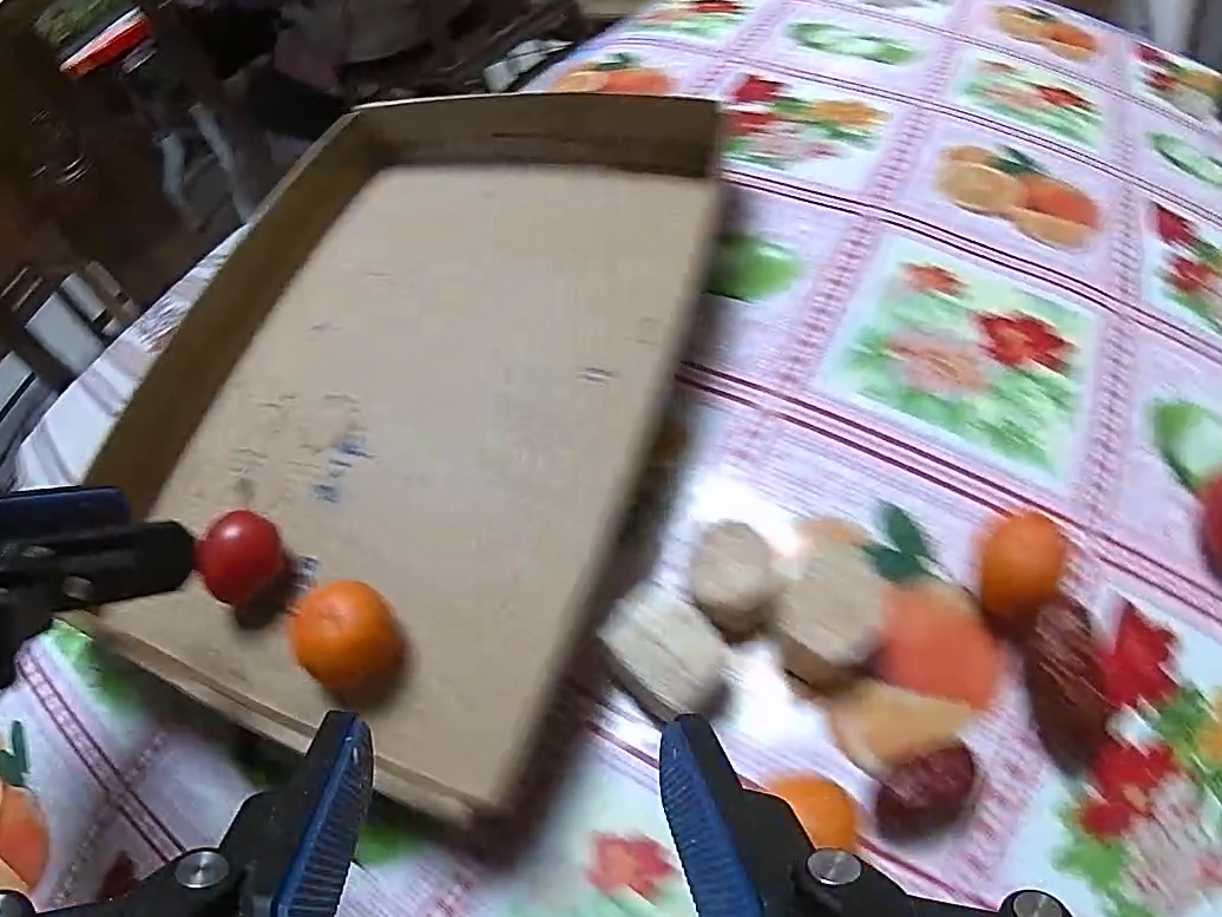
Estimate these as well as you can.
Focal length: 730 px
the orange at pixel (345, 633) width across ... 3.3 cm
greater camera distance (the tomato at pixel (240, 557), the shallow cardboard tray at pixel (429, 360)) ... the shallow cardboard tray
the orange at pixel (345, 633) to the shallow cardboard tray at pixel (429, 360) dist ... 12.4 cm
